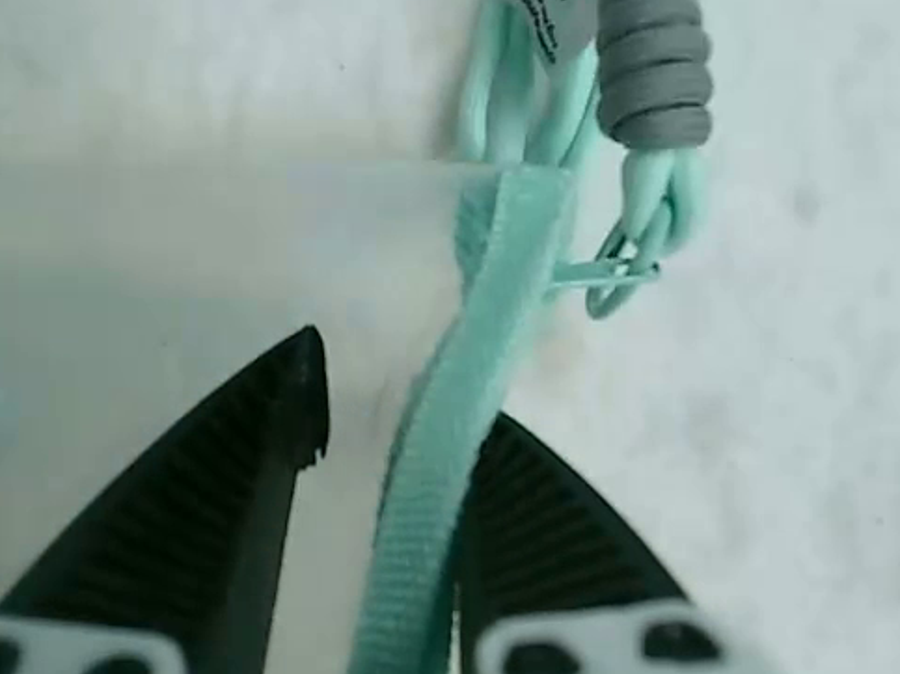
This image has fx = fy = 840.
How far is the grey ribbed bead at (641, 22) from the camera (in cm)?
12.4
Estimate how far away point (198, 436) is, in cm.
10.4
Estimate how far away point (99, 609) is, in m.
0.08
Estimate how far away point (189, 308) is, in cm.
15.1
